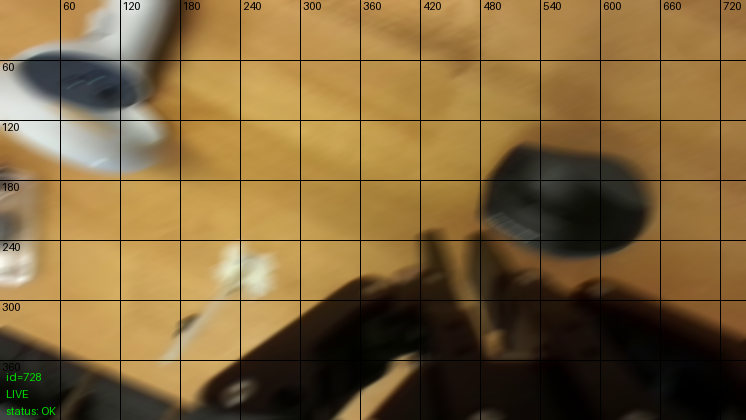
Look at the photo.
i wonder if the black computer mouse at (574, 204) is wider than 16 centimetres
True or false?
false
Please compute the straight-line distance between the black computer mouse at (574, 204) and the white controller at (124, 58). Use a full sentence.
The segment joining the black computer mouse at (574, 204) and the white controller at (124, 58) has a length of 29.3 centimetres.
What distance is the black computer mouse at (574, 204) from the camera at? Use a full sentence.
The black computer mouse at (574, 204) sits 25.4 centimetres from the camera.
